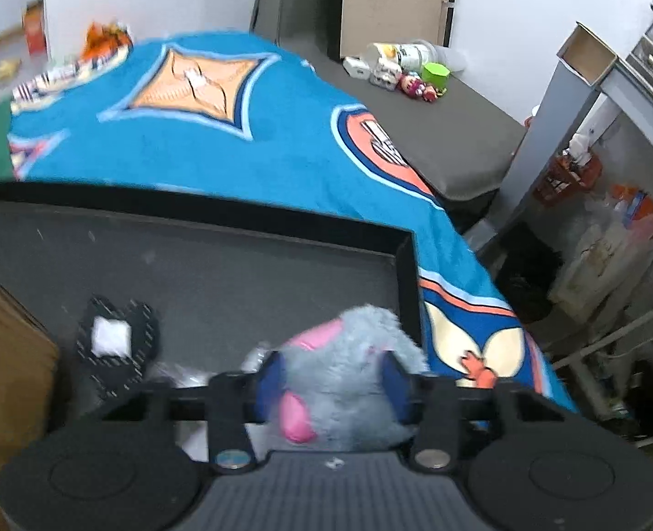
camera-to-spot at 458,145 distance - 0.472 m
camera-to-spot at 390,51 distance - 0.520 m
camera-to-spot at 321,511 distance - 0.045 m
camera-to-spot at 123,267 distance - 0.214 m
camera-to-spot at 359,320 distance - 0.156 m
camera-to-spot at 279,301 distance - 0.230 m
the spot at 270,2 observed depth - 1.116 m
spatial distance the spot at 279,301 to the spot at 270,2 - 1.458 m
